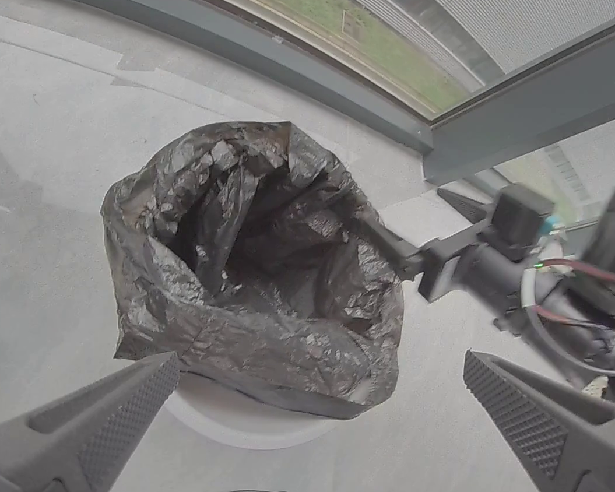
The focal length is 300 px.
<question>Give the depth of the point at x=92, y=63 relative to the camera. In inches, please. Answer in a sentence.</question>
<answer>The point at x=92, y=63 has a depth from the camera of 14.0 inches.</answer>
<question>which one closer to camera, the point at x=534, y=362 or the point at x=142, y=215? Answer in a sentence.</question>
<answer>Looking at the point at x=534, y=362 and the point at x=142, y=215, the camera sits closer to the point at x=142, y=215.</answer>
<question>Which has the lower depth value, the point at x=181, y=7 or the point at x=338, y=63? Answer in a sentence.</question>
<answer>In this photo, of the point at x=181, y=7 and the point at x=338, y=63, the one closer to the camera is the point at x=181, y=7.</answer>
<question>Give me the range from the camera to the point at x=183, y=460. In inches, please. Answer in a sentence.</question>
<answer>Measured from the camera, the point at x=183, y=460 is 14.0 inches away.</answer>
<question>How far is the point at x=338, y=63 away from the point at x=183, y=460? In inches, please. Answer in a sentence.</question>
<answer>The 3D distance between the point at x=338, y=63 and the point at x=183, y=460 comes to 29.6 inches.</answer>
